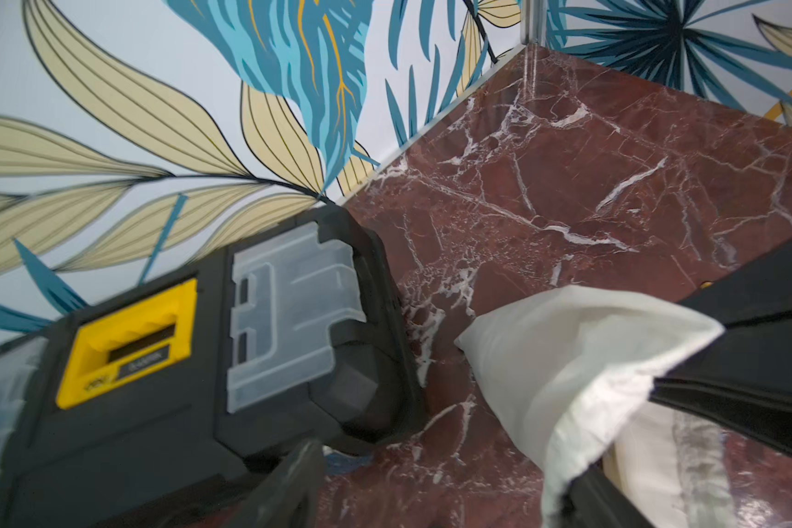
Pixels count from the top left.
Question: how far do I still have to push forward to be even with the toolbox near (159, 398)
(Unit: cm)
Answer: roughly 10.3cm

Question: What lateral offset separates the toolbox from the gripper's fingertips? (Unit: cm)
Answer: left by 20.3cm

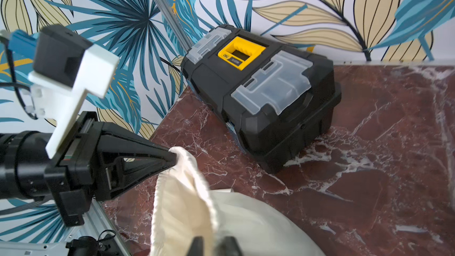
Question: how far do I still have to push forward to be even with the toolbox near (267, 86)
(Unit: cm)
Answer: roughly 26.8cm

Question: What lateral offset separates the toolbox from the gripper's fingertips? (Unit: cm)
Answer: right by 9.6cm

